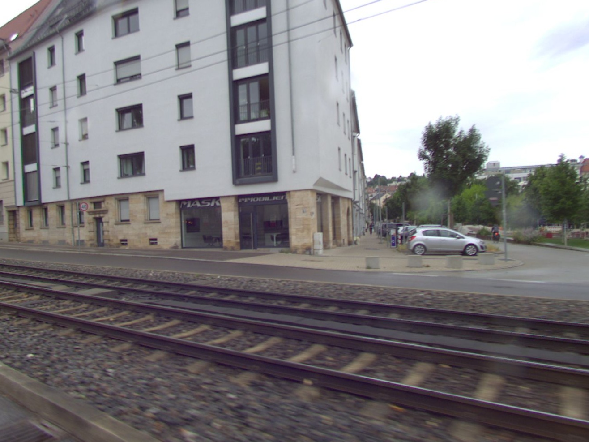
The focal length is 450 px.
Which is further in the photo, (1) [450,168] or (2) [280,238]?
(2) [280,238]

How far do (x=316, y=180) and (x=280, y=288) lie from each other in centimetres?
1309

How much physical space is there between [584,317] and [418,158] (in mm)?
20967

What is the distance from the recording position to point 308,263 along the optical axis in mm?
19646

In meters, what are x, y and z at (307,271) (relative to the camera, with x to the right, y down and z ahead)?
(0.44, 1.80, 16.68)

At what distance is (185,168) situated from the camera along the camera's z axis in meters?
27.1

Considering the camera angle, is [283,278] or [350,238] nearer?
[283,278]

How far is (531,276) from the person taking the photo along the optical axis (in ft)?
49.2

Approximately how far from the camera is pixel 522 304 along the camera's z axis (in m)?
9.08

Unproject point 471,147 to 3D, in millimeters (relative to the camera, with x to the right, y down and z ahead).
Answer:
(10183, -4172, 27383)

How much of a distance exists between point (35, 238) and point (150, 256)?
1798 cm

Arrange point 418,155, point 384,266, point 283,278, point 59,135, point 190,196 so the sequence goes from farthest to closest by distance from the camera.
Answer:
1. point 59,135
2. point 418,155
3. point 190,196
4. point 384,266
5. point 283,278

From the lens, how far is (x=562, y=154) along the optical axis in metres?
37.8

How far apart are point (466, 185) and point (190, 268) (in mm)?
18234

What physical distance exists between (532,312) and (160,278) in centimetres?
986

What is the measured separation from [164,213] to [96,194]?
19.9 ft

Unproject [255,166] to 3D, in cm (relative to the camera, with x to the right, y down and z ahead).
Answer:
(-225, -301, 2531)

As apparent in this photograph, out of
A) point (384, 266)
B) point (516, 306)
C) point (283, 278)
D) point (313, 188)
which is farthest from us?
point (313, 188)

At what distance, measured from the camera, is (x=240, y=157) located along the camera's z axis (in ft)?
84.2

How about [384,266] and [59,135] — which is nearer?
[384,266]

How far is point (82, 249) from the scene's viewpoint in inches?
1146

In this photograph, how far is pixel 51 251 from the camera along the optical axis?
91.8ft

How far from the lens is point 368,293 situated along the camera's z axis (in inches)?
411
